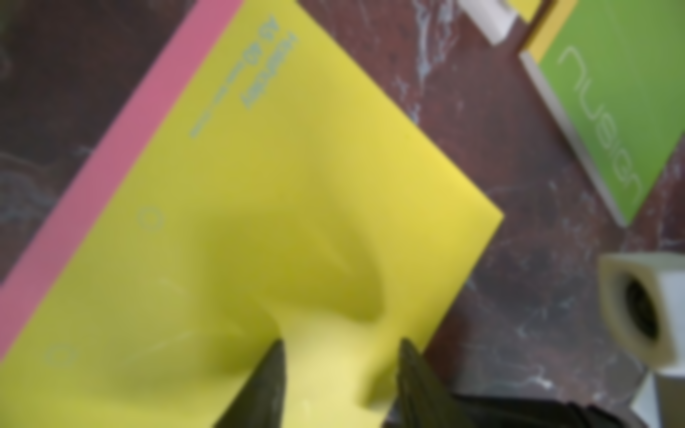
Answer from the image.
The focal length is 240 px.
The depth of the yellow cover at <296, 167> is 3.6 inches.
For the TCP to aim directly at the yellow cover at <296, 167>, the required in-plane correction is 0.7 inches left and 2.4 inches up.
